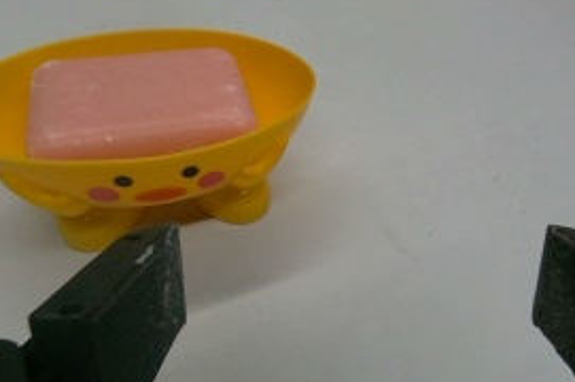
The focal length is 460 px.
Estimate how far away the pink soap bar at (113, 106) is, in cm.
15.3
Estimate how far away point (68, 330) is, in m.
0.062
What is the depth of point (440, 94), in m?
0.271
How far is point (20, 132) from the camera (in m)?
0.171
